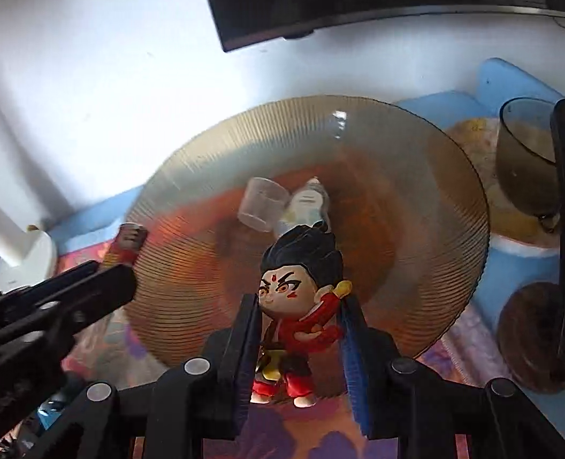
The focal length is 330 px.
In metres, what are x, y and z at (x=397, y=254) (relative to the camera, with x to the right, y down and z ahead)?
(0.091, 0.020, 0.250)

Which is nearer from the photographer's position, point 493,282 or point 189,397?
point 189,397

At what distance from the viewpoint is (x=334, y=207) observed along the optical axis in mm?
299

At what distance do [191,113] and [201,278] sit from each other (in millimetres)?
201

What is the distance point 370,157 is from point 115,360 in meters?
0.292

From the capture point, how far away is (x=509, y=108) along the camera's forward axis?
0.225 metres

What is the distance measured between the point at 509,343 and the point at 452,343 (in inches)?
1.80

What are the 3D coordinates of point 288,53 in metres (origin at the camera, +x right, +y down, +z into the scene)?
(0.005, -0.195, 0.331)

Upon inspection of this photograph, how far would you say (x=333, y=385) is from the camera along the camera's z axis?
0.143 meters

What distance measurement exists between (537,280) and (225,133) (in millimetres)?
310

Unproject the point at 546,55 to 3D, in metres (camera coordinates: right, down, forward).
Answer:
(0.451, -0.297, 0.371)

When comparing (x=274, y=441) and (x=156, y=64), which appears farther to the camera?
(x=156, y=64)

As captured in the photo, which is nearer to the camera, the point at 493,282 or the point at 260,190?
the point at 493,282

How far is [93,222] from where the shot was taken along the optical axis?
1.235 ft

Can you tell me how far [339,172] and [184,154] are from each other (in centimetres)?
14.8

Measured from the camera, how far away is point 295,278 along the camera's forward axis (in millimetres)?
109

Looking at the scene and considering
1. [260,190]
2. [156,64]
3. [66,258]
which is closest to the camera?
[260,190]

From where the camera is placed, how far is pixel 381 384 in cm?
7.5

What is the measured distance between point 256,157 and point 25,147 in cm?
30.4

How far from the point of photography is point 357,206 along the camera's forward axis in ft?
0.960

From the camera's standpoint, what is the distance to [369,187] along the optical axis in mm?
295

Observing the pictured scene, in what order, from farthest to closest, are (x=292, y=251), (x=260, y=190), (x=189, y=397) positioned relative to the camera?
(x=260, y=190) > (x=292, y=251) > (x=189, y=397)

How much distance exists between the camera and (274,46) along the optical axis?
0.321m
